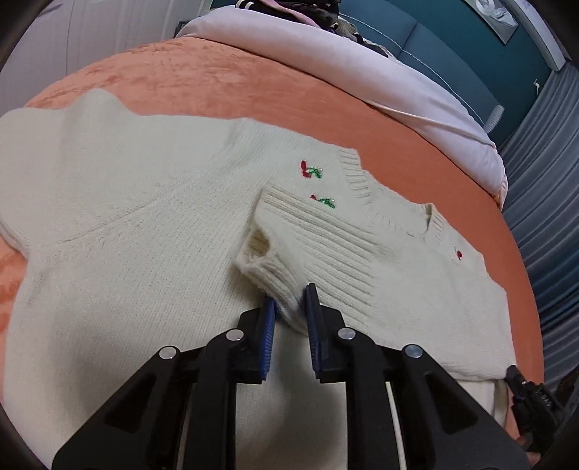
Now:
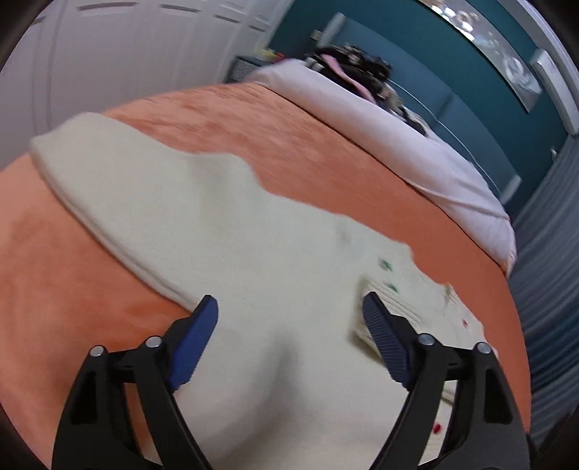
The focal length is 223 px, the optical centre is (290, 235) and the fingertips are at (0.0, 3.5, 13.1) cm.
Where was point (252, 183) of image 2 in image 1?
[113, 109]
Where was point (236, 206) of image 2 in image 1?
[83, 135]
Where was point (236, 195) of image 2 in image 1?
[86, 125]
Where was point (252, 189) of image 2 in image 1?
[111, 114]
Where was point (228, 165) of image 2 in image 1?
[87, 98]
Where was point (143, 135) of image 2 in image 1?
[31, 109]
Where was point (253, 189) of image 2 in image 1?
[111, 114]
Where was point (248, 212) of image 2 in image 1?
[95, 137]
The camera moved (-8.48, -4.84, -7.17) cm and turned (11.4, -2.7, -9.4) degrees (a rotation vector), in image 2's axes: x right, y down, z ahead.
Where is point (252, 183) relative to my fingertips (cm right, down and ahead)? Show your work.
Same point in image 1: (113, 109)
Lens distortion: too large to triangulate
Depth by eye ≈ 20.9 cm
Right of the camera = (x - centre x) · depth / focal length = (252 - 290) · 20.9 / 223 = -3.6 cm
Down from the camera = (y - centre y) · depth / focal length = (183 - 235) · 20.9 / 223 = -4.9 cm
From the fingertips = (right, down, depth) - fingertips = (-3.6, -4.9, 20.9) - (0.0, 3.5, 13.1) = (-3.6, -8.4, 7.8) cm
Would the fingertips close on that exact spot? no
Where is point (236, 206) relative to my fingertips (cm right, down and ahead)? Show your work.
Same point in image 1: (83, 135)
Lens distortion: too large to triangulate
Depth by eye ≈ 18.7 cm
Right of the camera = (x - centre x) · depth / focal length = (236 - 290) · 18.7 / 223 = -4.5 cm
Down from the camera = (y - centre y) · depth / focal length = (206 - 235) · 18.7 / 223 = -2.4 cm
From the fingertips = (right, down, depth) - fingertips = (-4.5, -2.4, 18.7) - (0.0, 3.5, 13.1) = (-4.5, -5.9, 5.6) cm
Would the fingertips close on that exact spot? no
